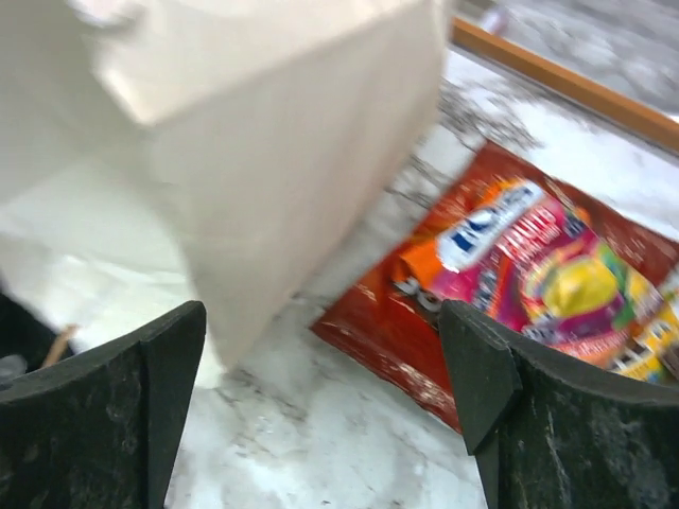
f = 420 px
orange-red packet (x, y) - (530, 276)
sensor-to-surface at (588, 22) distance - 41 centimeters.
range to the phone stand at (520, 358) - Can't see any phone stand.
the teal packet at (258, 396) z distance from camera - No teal packet visible.
